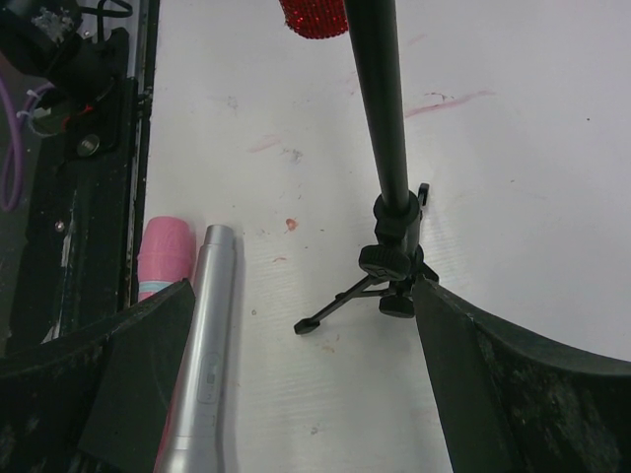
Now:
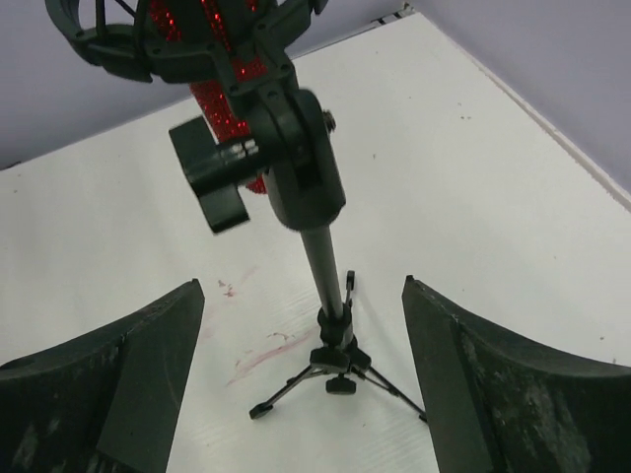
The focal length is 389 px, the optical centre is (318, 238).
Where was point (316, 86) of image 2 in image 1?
out of view
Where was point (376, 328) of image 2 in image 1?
[546, 101]
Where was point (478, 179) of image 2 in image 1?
out of view
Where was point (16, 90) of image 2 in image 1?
out of view
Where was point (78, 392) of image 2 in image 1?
on the gripper
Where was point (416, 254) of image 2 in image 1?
[615, 36]
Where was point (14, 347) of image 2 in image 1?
[193, 78]
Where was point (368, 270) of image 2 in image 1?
[549, 48]
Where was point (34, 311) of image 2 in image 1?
[210, 54]
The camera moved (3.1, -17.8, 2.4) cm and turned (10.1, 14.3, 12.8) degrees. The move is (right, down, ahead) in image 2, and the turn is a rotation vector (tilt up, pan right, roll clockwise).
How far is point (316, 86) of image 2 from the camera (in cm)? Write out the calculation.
Same point in image 1: out of view, so can't triangulate
Depth ≈ 54.5 cm
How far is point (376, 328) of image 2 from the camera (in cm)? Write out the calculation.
Same point in image 1: (546, 101)
Lens distortion: small
Without the rotation = (546, 101) rotated by (-10.1, -14.3, -12.8) degrees = (400, 153)
Shift in y = 153 − 328 = -175 px
Pixels from centre = 153 − 238 = -85 px
Depth = (focal length × move down − pixels from centre × move ahead) ÷ shift = (389 × (-17.8) − (-85) × 2.4) ÷ (-175) = (-6924.2 − (-204)) ÷ (-175) = -6720.2 ÷ (-175) = 38.4 cm
